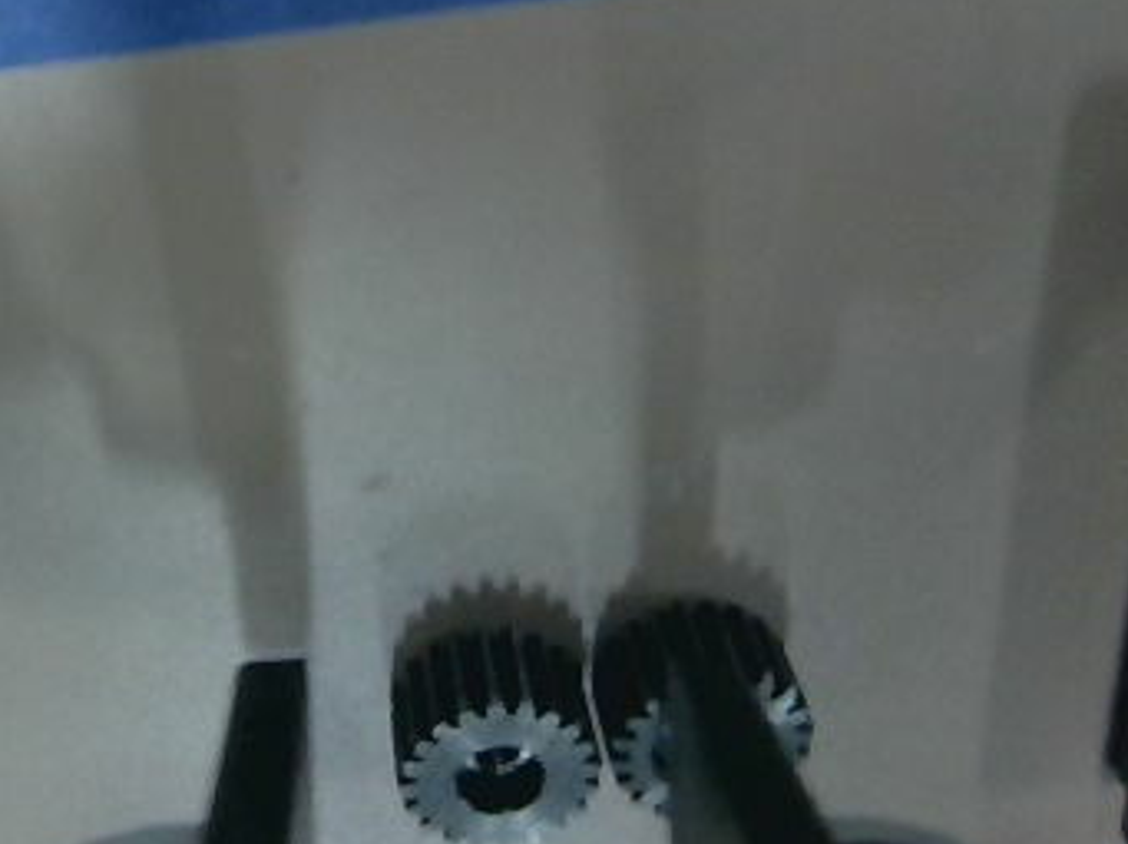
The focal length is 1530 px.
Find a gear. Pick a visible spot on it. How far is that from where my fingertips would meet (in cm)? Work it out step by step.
Where the fingertips would meet: at (488, 751), depth ~ 16.0 cm
Gear: at (497, 739), depth ~ 15.7 cm
Forward = object depth - fingertip depth = 15.7 - 16.0 = -0.3 cm
Right of the fingertips ~ 0.1 cm
Down from the fingertips ~ -0.2 cm
Total distance = sqrt(forward**2 + right**2 + down**2) = sqrt((-0.3)**2 + 0.1**2 + (-0.2)**2) = 0.4 cm
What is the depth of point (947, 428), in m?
0.157
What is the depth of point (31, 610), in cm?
16.0
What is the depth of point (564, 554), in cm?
16.1
